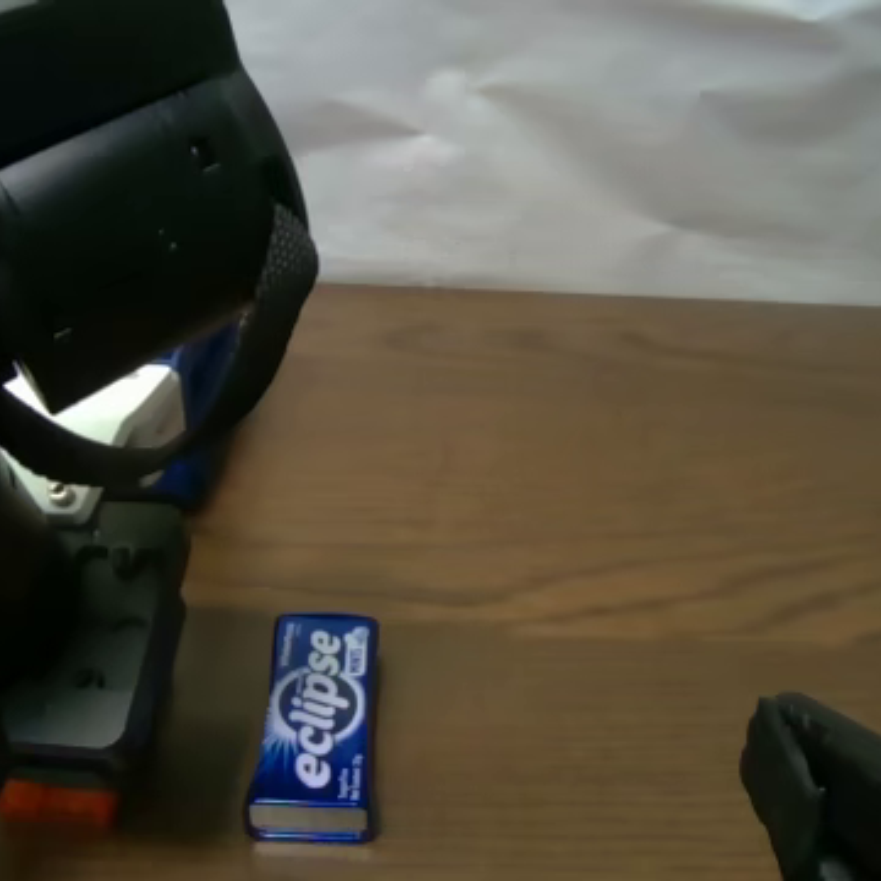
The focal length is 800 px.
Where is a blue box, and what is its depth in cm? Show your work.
Position in the image: (307, 803)
Opposite edges: (264, 727), (372, 728)
Size in pixels = √((372 − 264)² + (728 − 727)²) = 108 px
Physical size ≈ 3.5 cm
Distance from the camera = focal length × physical size ÷ size in pixels = 800 × 3.5 ÷ 108 = 25.9 cm
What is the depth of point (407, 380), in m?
0.493
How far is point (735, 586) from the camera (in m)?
0.351
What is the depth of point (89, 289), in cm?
13.1
